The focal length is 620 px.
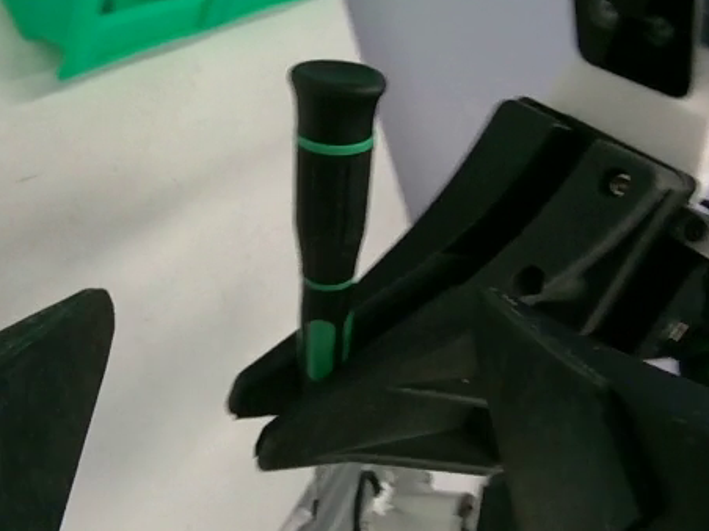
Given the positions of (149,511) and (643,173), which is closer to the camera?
(643,173)

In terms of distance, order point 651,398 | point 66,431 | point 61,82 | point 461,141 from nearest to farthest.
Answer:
point 651,398 → point 66,431 → point 61,82 → point 461,141

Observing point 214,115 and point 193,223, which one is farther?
point 214,115

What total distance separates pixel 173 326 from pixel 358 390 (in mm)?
216

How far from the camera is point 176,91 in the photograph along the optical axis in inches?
14.32

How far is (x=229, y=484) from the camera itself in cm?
37.6

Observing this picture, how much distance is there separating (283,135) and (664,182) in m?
0.34

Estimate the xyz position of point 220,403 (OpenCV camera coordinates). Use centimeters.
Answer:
(-8.2, 8.4, 37.5)

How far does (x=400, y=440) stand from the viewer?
0.17 meters

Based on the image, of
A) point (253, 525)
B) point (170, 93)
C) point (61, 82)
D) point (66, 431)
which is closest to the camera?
point (66, 431)

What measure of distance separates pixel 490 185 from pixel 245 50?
1.012ft

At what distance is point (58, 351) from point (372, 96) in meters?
0.08

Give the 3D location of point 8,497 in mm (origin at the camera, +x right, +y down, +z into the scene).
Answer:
(-57, 38, 99)

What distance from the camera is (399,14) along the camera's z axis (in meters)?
0.61

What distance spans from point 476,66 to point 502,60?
0.086 ft

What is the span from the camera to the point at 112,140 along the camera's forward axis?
316 millimetres

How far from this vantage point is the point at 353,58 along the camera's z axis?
1.924 ft

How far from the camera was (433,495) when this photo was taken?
0.48 meters

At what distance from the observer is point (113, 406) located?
0.30 meters

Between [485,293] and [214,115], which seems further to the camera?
[214,115]

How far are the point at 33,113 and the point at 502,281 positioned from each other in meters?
0.23

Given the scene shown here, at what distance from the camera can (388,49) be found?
2.060 feet

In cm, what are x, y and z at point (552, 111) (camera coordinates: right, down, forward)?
(5.8, -4.5, 18.1)
